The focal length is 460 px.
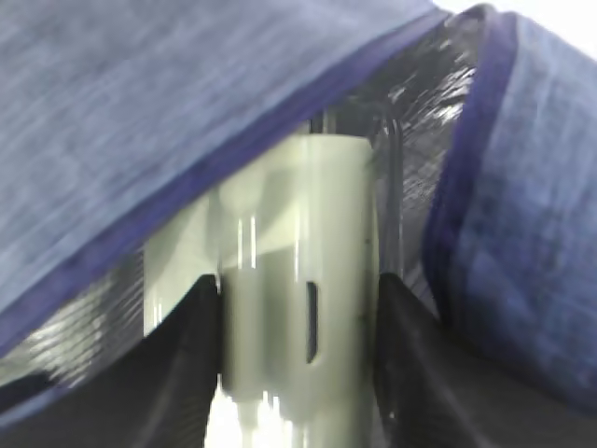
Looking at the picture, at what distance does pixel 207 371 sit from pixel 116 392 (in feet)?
0.09

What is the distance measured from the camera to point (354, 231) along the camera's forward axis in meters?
0.10

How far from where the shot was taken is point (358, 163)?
102mm

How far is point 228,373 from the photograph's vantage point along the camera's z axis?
0.334 ft

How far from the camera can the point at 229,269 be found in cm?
10.5

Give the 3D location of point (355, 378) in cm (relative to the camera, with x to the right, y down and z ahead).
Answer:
(1.2, 3.6, 9.8)

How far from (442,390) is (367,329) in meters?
0.04

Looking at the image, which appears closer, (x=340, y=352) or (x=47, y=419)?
(x=47, y=419)

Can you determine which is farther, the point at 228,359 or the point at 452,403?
the point at 228,359

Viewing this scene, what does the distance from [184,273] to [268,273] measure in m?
0.04

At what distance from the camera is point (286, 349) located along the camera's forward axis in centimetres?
9.8

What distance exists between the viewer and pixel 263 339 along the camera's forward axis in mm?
100

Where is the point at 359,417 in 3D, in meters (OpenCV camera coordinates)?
(0.013, 0.045, 0.098)

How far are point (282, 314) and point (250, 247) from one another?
1.6 centimetres

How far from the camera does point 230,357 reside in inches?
4.03

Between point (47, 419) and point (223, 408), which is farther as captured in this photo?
point (223, 408)

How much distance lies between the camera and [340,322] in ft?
0.32

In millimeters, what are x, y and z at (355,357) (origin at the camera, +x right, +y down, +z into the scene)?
(12, 32, 98)

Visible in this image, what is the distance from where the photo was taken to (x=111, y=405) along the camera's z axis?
65 millimetres

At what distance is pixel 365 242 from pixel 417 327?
0.071ft

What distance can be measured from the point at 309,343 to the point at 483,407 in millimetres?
40
